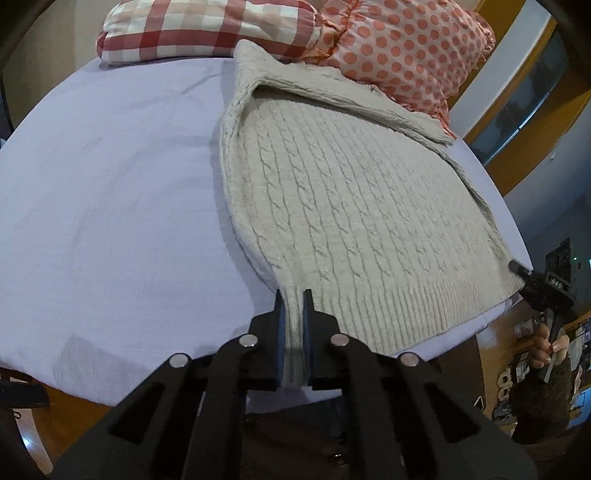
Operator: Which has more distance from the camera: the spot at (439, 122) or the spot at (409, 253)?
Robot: spot at (439, 122)
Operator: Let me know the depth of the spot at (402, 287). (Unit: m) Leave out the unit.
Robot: 0.157
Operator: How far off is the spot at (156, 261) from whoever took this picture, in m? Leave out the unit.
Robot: 0.106
